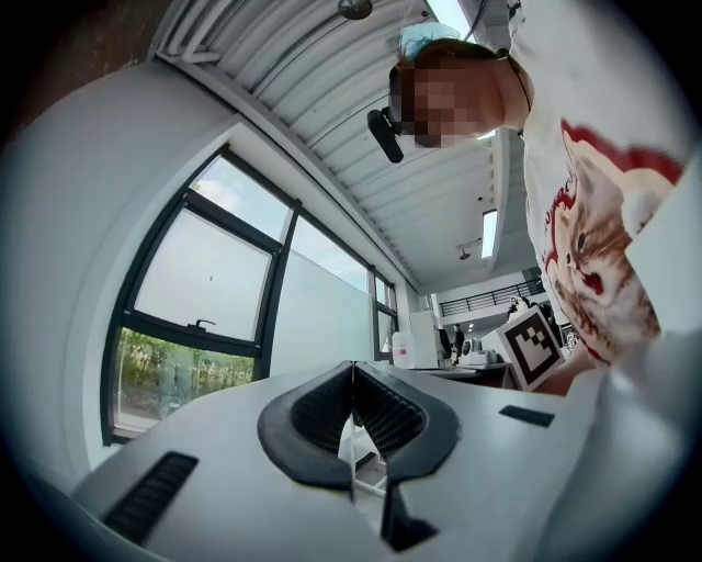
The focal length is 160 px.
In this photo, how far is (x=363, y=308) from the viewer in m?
2.382

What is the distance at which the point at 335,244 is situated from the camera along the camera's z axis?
87.85 inches

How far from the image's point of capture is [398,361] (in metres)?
1.718

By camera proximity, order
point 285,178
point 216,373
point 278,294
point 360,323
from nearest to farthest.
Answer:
1. point 216,373
2. point 278,294
3. point 285,178
4. point 360,323

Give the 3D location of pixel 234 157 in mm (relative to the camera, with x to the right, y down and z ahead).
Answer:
(-1075, -1130, 1135)

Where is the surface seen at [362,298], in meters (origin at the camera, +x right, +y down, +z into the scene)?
(0.177, 0.275, 2.451)

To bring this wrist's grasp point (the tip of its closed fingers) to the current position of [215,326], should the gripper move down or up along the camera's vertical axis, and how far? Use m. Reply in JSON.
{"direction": "down", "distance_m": 0.237}

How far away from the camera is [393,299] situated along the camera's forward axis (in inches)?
132.20

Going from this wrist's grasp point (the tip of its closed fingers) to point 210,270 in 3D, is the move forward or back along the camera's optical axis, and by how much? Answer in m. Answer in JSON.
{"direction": "forward", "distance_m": 0.778}

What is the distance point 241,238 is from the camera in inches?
44.43

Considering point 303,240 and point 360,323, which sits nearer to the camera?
point 303,240

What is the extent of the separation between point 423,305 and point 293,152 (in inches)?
176.29

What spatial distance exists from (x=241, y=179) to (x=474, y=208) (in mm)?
2969

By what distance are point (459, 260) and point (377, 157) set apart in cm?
284.3

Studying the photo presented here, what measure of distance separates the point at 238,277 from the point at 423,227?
2.587 metres

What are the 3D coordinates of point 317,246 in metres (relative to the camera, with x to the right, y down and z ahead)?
(-0.394, -0.397, 1.934)

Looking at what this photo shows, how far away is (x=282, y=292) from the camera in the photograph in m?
1.326

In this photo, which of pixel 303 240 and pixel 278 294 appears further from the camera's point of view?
pixel 303 240

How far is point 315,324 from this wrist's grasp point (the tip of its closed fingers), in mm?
1521

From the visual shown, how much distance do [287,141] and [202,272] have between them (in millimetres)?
1323

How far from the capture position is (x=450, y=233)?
2.555 meters

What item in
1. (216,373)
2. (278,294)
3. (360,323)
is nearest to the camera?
(216,373)

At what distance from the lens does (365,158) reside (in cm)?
157.8

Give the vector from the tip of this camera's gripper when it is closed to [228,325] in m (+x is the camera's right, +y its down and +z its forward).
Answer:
(-0.792, 0.242, 0.797)

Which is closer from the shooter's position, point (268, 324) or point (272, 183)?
point (268, 324)

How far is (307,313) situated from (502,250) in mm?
3764

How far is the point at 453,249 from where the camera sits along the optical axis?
2936 mm
